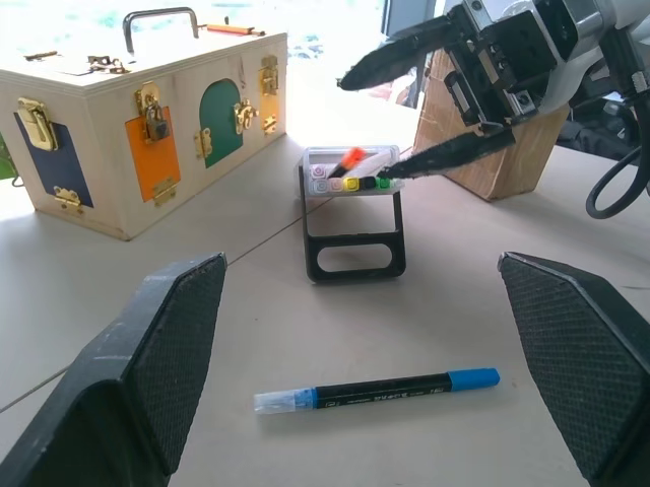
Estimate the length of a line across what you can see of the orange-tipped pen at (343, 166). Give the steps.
True size ~ 3.0 cm
Edge pixels: (332, 178), (362, 148)
Apparent size = sqrt((362 - 332)**2 + (178 - 148)**2) = 42 px
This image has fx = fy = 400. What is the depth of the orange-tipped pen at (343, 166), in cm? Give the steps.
Depth = focal length * true size / apparent size = 400 * 3.0 / 42 = 28.6 cm
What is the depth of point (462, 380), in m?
0.23
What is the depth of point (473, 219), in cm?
38.7
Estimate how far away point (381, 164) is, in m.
0.27
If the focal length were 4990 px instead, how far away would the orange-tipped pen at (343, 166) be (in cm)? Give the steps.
Depth = focal length * true size / apparent size = 4990 * 3.0 / 42 = 356.4 cm
